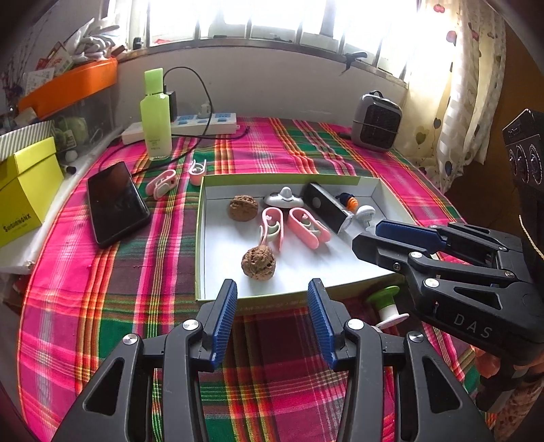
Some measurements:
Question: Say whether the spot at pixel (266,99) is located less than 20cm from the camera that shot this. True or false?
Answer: False.

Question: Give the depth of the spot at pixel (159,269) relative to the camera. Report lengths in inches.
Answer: Around 7.0in.

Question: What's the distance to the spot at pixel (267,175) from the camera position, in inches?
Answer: Around 9.4in.

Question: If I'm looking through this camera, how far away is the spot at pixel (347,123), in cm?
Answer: Around 60.7cm.

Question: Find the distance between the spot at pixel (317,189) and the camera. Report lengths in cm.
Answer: Around 24.0cm.

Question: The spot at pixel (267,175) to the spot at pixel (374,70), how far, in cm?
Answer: Around 62.2cm.

